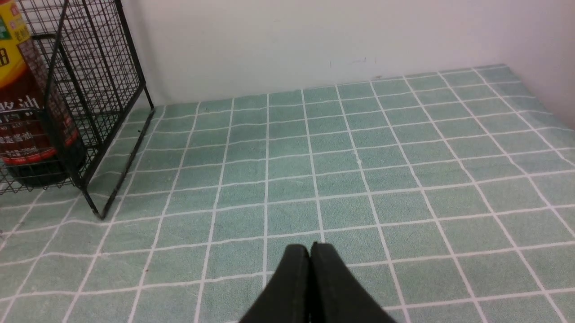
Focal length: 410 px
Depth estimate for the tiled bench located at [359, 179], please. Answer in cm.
It's roughly 39.9 cm from the lens.

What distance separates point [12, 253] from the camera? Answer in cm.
That's 37.0 cm.

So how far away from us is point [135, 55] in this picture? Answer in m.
Around 0.528 m.

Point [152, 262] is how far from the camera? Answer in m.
Around 0.342 m.

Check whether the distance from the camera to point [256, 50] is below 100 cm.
yes

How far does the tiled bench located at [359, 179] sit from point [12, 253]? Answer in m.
0.327 m or so.

